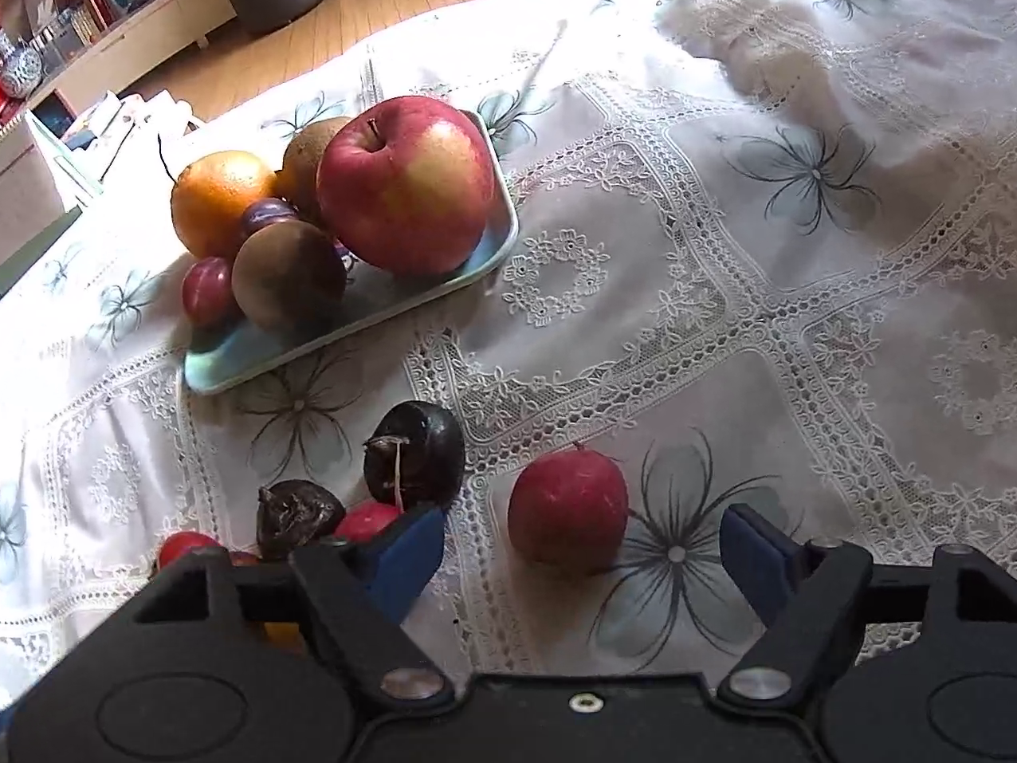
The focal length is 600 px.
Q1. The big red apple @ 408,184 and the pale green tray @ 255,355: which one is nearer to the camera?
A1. The big red apple

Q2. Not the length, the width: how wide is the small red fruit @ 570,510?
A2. Approx. 1.5 in

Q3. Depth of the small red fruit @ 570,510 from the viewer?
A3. Approx. 7.0 in

